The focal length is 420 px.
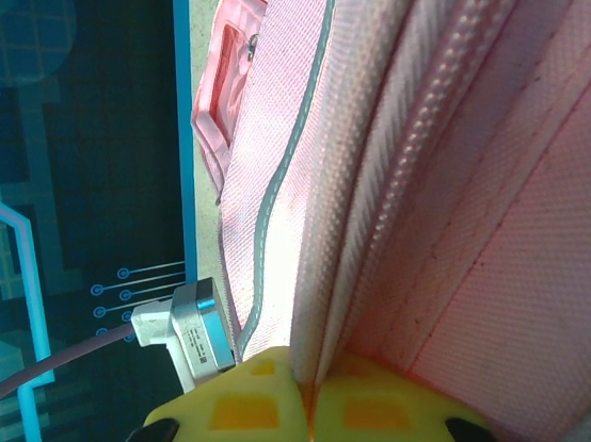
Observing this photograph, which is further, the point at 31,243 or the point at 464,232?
the point at 31,243

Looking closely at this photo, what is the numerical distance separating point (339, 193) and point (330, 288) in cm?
1.7

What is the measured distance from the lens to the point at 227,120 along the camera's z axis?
318 mm

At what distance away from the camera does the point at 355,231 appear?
0.221 ft

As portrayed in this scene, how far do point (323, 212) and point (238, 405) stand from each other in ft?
0.115

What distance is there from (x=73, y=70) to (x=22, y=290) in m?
0.303

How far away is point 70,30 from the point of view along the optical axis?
1.748ft

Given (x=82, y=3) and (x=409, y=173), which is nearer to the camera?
(x=409, y=173)

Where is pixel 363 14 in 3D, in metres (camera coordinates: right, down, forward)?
(0.009, -0.029, 0.057)

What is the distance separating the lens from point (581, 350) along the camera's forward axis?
0.055 m

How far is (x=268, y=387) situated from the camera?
7.3 centimetres

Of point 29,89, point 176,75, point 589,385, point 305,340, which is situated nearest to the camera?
point 589,385

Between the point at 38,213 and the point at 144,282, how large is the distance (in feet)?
0.604

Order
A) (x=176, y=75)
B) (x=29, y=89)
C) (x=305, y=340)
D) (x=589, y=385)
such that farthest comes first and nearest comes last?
(x=176, y=75), (x=29, y=89), (x=305, y=340), (x=589, y=385)

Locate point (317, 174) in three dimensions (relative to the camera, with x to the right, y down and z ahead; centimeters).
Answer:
(0.4, -0.8, 6.8)

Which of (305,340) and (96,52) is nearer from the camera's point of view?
(305,340)

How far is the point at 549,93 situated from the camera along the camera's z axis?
55 millimetres

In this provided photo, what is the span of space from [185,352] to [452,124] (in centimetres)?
19.1

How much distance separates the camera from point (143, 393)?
2.334 ft

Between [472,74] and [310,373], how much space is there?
0.056 m

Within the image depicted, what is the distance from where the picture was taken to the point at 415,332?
0.073 metres

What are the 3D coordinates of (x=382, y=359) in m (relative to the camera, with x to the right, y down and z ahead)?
(0.016, 0.026, 0.078)

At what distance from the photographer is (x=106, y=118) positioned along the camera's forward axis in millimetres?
581
